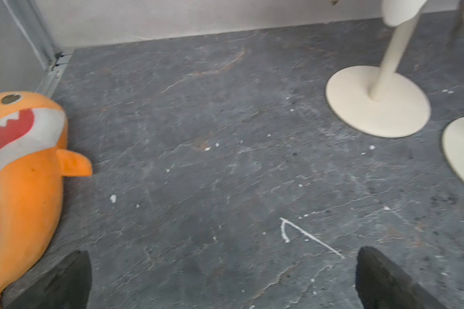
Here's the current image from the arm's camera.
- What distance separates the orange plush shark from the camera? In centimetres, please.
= 29.3
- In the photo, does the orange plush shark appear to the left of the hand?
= Yes
